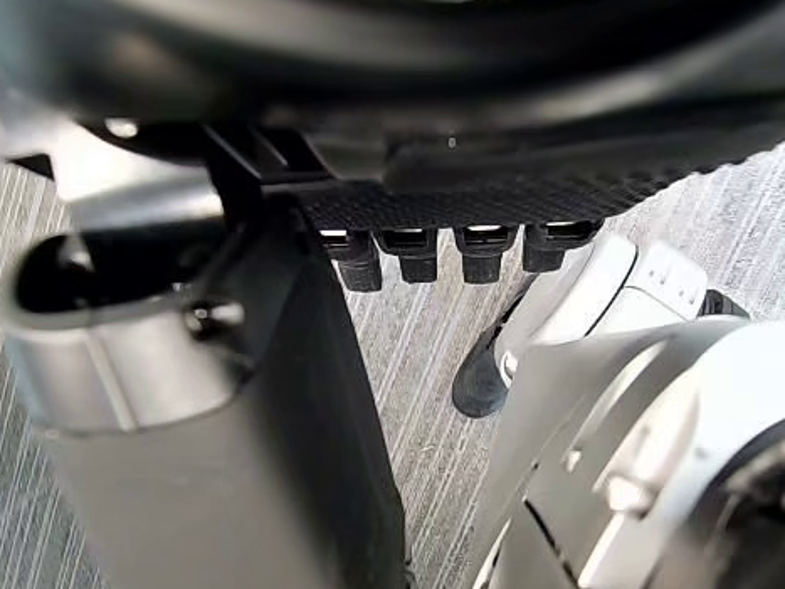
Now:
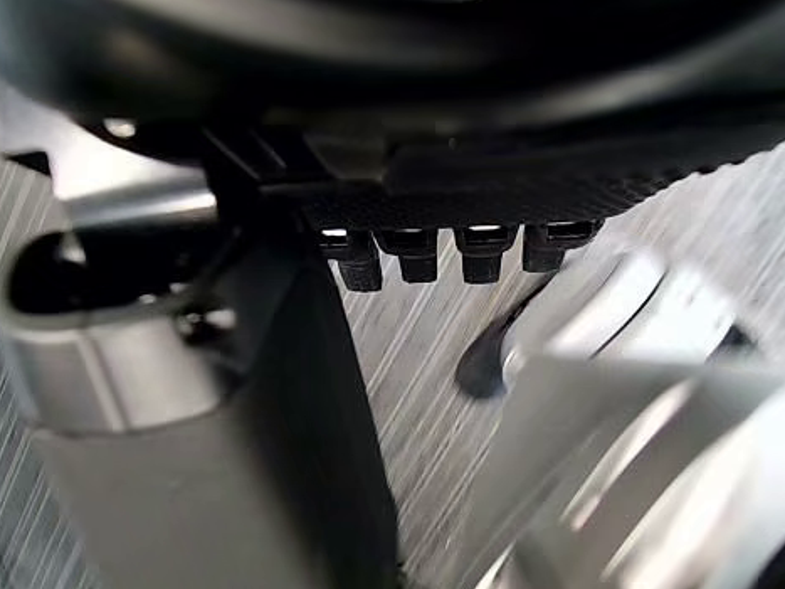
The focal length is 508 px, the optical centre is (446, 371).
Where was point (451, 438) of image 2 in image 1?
[456, 457]
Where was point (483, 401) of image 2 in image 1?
[481, 419]
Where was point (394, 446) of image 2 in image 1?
[403, 474]
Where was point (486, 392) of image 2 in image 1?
[483, 411]
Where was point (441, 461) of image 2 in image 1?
[450, 483]
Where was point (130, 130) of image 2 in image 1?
on the gripper
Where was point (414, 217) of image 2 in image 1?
on the gripper
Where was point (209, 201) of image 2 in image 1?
on the gripper
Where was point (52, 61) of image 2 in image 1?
on the gripper
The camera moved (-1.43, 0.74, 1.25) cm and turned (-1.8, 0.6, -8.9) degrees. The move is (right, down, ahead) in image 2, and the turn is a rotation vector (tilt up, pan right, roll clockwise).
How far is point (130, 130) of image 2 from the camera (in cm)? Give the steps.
Match in image 1: it moves with the camera, so can't triangulate
Estimated depth ~ 4.8 cm
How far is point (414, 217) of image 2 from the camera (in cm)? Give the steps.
Match in image 1: it moves with the camera, so can't triangulate
Estimated depth ~ 7.7 cm
